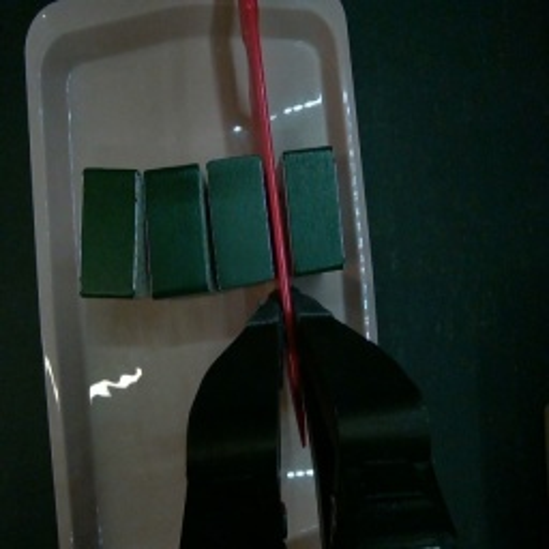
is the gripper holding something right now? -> yes, it has a thin red stick-like thing between its jaws.
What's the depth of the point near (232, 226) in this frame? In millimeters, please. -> 124mm
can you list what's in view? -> there's a pale tray, four green blocks, a thin red stick-like object and a black gripper on a dark surface.
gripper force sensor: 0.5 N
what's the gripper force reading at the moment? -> the gripper force sensor reads 0.5 N.
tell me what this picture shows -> a black gripper holds a thin red stick-like object over a pale tray with a row of four green blocks in it.
